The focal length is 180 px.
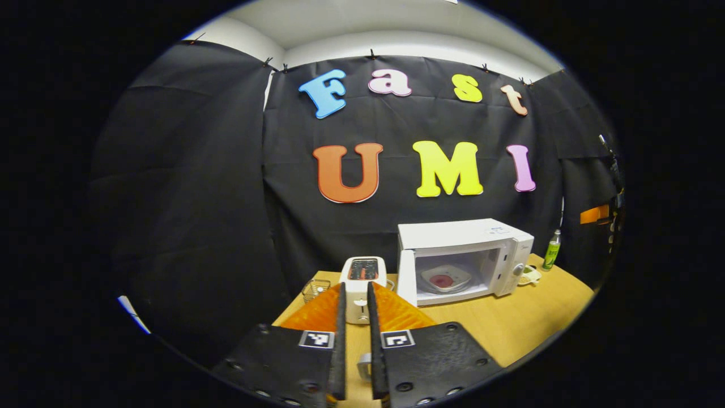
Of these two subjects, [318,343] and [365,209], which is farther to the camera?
[365,209]

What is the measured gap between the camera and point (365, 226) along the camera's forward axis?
0.801 m

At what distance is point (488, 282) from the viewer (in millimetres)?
433

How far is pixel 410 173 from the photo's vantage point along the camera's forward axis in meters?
0.793

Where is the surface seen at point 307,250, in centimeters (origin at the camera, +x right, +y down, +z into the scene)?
(-26.3, 23.2, 83.1)

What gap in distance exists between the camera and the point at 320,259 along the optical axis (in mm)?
836

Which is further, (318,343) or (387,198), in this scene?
(387,198)

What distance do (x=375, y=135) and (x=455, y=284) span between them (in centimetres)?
77.7

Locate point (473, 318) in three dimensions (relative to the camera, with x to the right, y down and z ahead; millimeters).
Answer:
(325, 362, 353)

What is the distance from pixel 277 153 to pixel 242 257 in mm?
580

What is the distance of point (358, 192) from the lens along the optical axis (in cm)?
79.6

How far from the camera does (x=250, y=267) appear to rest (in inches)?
26.14

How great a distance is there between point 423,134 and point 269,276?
1092mm

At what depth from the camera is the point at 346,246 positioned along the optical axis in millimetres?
804

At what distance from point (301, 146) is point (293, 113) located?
244 mm

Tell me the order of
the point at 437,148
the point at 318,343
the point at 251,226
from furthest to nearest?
the point at 437,148 > the point at 251,226 > the point at 318,343

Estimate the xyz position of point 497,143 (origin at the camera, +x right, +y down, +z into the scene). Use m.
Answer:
(0.736, -0.400, 0.717)

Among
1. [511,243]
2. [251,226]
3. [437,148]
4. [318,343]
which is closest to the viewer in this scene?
[318,343]

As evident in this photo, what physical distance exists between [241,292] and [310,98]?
45.09 inches

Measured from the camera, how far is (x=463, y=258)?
590 millimetres

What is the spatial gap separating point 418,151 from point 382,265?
606 millimetres

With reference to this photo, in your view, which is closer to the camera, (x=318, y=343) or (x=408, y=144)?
(x=318, y=343)

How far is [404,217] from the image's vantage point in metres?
0.798
